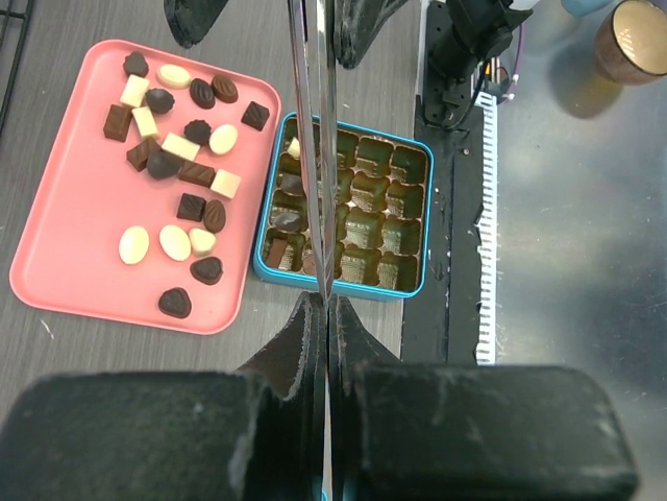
Prompt: For this image, determine the depth of pixel (607,259). Answer in a sentence.
Response: Seen from the camera, pixel (607,259) lies at a depth of 58.5 cm.

Prompt: Is pixel (409,290) nearer to the point the photo was taken from than pixel (353,46)? Answer yes or no.
Response: no

Prompt: How far is pixel (258,123) located from pixel (167,342)? Answer in a sentence.
Response: The actual distance between pixel (258,123) and pixel (167,342) is close to 26.7 cm.

Prompt: Quick one: pixel (651,333) or pixel (258,123), which is farther out from the camera? Answer in a sentence.
Response: In this photo, of pixel (258,123) and pixel (651,333), the more distant one is pixel (651,333).

